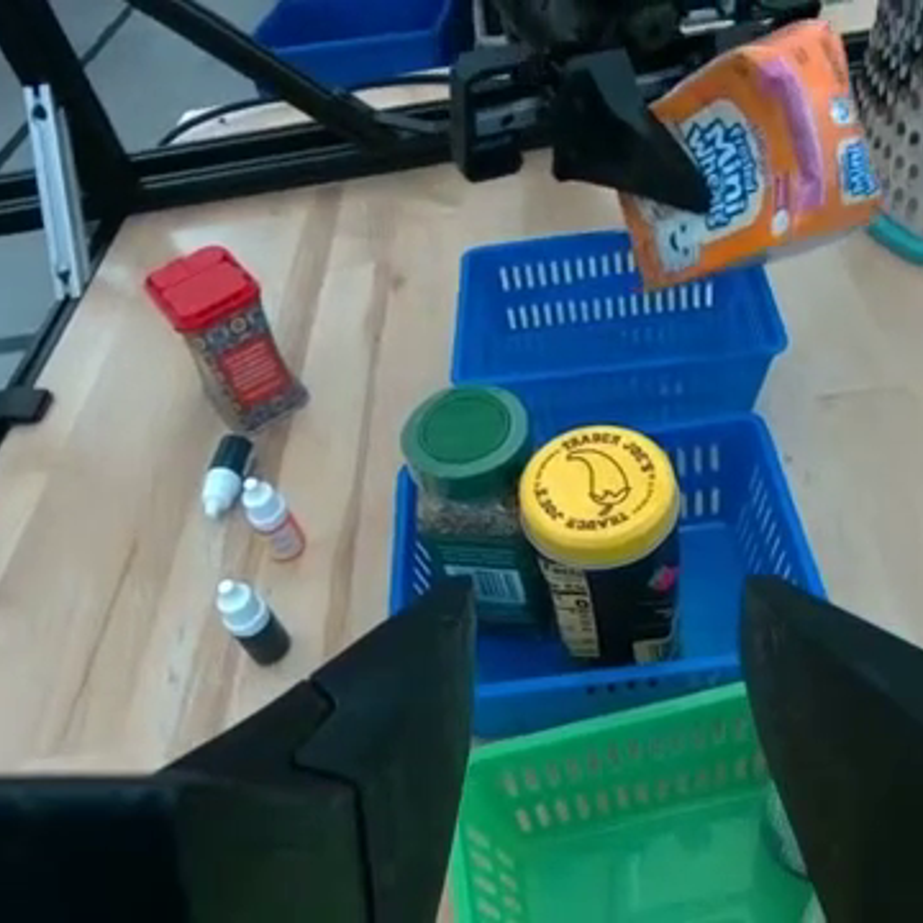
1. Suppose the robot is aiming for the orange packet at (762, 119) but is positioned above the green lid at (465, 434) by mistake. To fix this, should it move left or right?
Right
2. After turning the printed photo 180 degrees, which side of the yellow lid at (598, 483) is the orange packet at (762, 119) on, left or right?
Left
